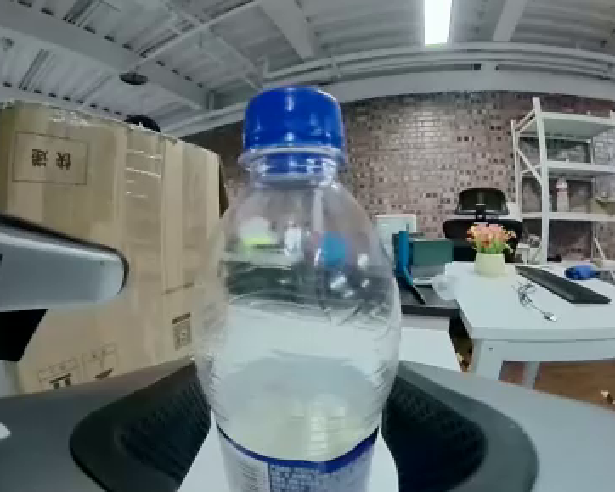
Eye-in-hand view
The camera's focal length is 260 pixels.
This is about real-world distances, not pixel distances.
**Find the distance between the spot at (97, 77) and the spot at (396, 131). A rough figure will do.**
The real-world distance between the spot at (97, 77) and the spot at (396, 131) is approximately 393 cm.

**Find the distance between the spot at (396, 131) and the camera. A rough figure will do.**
Looking through the camera, the spot at (396, 131) is about 258 cm away.

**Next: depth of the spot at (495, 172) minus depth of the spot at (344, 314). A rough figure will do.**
Along the optical axis, the spot at (495, 172) lies beyond the spot at (344, 314) by 220 cm.

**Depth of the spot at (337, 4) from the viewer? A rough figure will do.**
The spot at (337, 4) has a depth from the camera of 179 cm.

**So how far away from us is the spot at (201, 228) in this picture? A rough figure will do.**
The spot at (201, 228) is at a depth of 35 cm.

